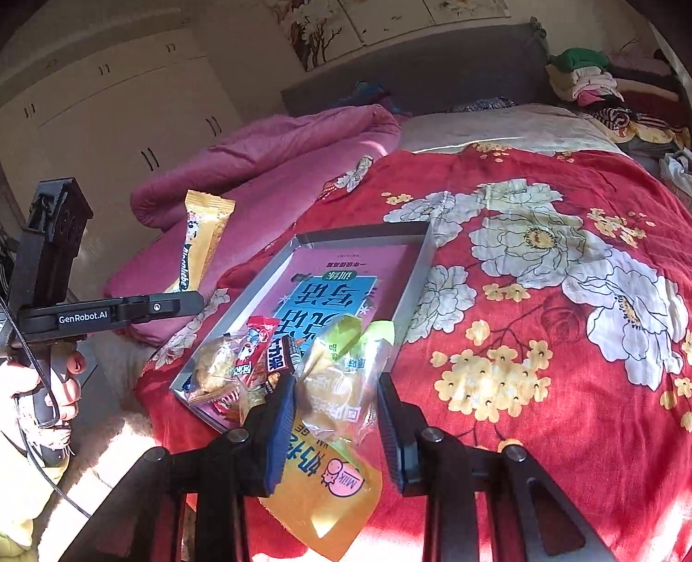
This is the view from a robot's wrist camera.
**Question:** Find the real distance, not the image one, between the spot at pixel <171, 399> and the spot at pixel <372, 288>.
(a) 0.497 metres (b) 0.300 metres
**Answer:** b

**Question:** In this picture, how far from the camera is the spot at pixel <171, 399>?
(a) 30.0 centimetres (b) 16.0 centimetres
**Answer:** a

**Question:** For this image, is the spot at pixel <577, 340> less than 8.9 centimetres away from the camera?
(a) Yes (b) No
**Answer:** b

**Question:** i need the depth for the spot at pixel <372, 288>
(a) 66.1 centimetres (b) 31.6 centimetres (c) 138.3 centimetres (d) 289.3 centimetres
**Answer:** b

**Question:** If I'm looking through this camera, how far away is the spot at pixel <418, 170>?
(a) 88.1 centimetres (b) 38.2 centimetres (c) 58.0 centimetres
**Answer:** c

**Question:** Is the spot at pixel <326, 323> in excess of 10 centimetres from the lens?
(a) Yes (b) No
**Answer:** a

